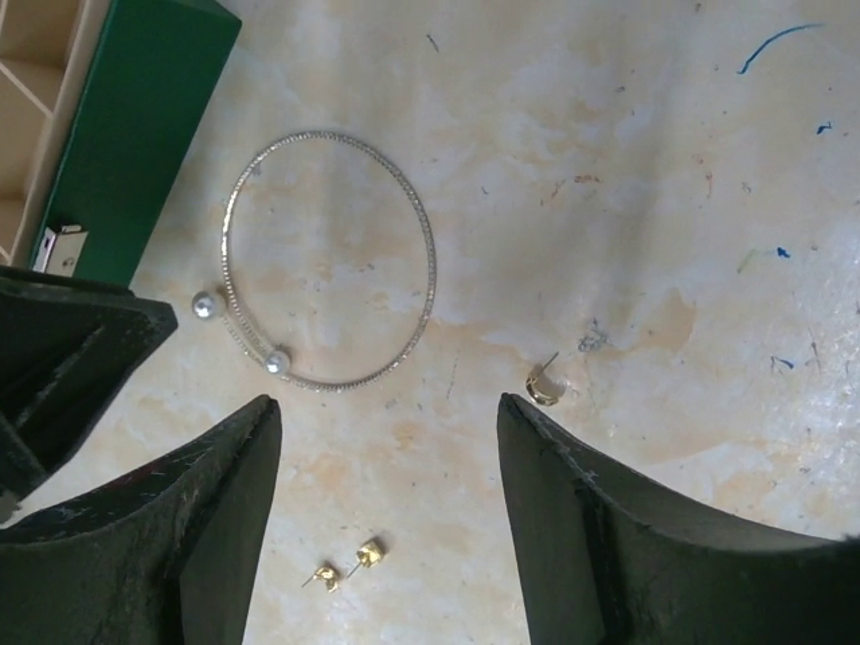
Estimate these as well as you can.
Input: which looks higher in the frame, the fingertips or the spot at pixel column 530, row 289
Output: the spot at pixel column 530, row 289
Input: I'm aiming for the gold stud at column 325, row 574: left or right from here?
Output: left
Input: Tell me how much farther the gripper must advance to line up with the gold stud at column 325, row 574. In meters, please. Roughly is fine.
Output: 0.01 m
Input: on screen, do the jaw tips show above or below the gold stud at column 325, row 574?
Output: above
